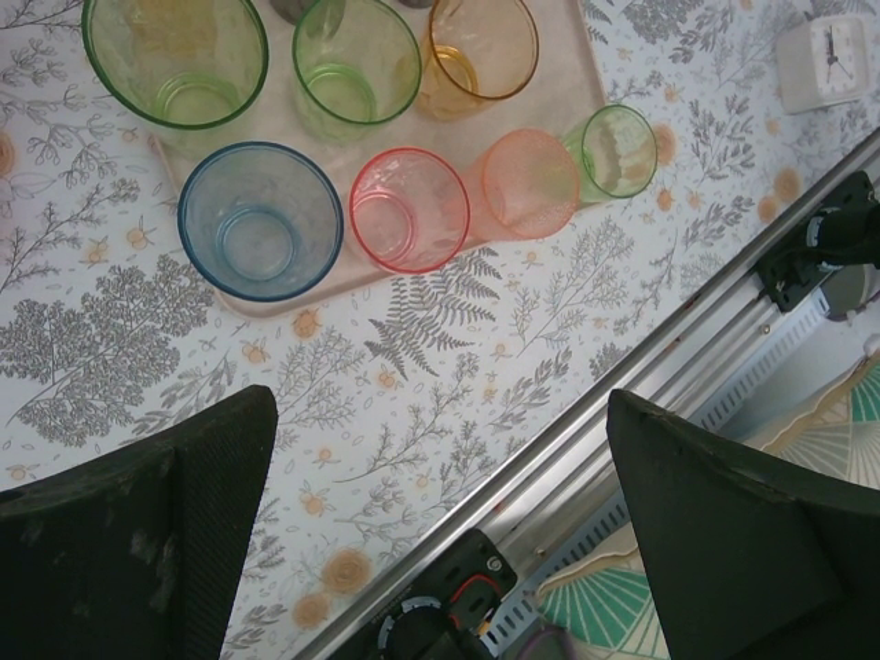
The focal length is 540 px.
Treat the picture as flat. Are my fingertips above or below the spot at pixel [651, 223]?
below
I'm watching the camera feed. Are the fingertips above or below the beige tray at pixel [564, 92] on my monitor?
below
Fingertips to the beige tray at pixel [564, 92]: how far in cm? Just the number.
43.5
